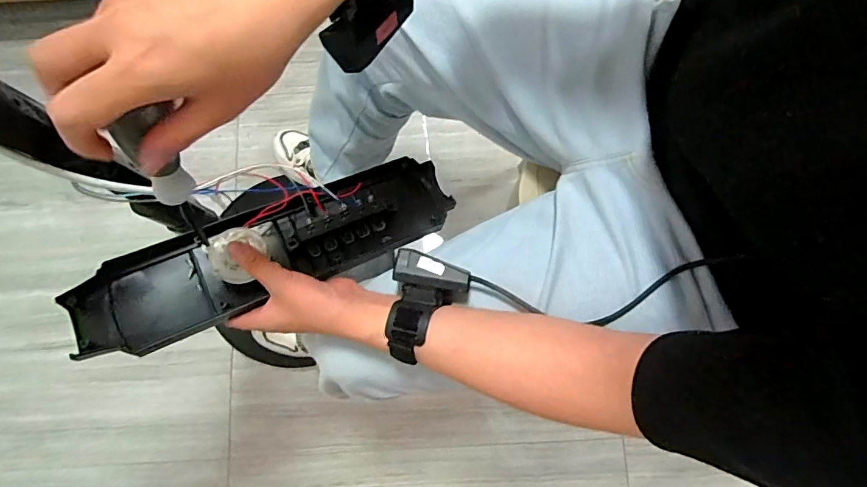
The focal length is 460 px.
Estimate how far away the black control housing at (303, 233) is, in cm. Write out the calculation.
Endpoints: (71, 322), (442, 192)
Real span: about 38.2 cm
Span in the image = sqrt((442 - 71)^2 + (322 - 192)^2) = 393 px
Distance from the camera = focal length * real span / span in the image = 460 * 38.2 / 393 = 44.7 cm
